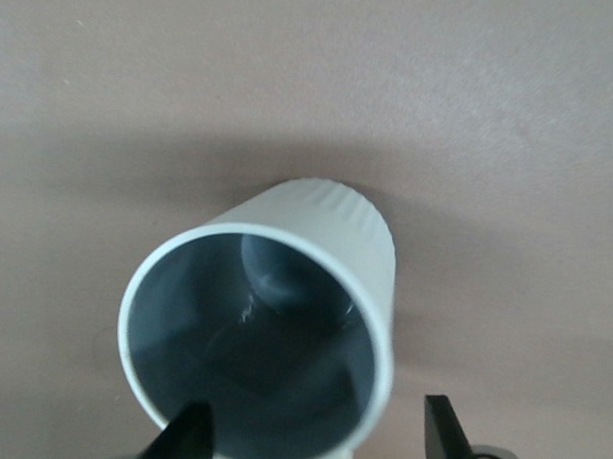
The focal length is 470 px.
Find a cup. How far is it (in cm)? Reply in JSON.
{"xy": [257, 315], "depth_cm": 22.2}
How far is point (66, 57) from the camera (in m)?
0.215
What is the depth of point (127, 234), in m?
0.234
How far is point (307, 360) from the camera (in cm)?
20.9
